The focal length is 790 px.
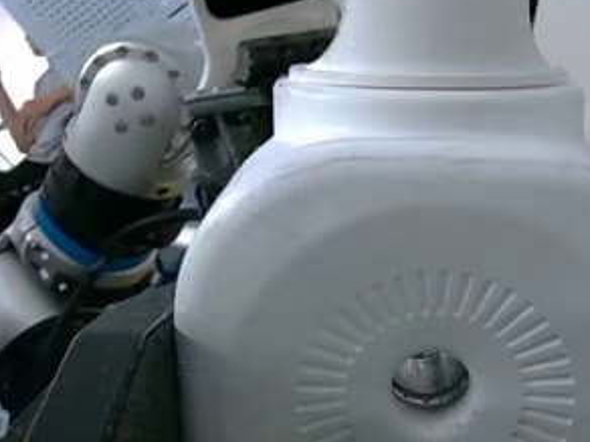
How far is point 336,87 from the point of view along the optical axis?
8.8 cm

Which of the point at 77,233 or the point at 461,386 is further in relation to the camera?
the point at 77,233

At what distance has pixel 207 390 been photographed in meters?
0.086

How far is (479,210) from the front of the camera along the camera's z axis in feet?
0.260

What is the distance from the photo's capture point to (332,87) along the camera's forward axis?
0.088 m

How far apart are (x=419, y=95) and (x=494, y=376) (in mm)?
31

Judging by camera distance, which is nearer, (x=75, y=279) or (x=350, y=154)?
(x=350, y=154)

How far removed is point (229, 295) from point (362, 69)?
1.16 inches

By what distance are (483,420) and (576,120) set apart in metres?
0.035

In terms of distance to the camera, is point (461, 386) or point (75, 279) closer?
point (461, 386)

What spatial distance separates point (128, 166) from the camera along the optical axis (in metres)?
0.352

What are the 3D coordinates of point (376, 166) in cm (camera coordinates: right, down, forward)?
(0.8, -0.6, 8.0)

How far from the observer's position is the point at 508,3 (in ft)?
0.280

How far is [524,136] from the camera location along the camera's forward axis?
83 mm

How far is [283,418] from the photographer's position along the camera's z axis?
0.086m

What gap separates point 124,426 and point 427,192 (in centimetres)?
3.6

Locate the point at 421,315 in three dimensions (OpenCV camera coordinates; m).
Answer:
(0.014, 0.010, 0.083)

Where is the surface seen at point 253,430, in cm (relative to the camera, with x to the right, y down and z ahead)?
(-0.4, 2.3, 8.6)

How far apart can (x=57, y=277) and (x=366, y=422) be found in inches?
12.38

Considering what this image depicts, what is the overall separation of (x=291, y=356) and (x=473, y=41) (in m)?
0.040

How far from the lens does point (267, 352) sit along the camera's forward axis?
0.084 meters
